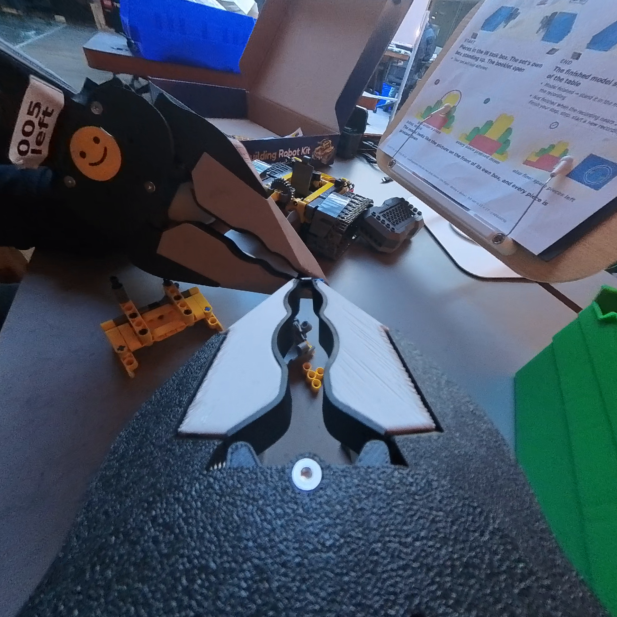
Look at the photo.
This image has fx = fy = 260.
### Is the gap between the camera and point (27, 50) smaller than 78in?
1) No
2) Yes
1

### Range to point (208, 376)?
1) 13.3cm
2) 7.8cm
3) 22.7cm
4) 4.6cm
2

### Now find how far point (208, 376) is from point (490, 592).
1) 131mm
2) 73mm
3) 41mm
2

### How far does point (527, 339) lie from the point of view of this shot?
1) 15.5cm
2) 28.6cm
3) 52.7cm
2

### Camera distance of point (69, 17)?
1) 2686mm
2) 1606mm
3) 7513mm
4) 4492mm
4

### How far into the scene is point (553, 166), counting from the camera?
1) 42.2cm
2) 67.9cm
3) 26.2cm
3

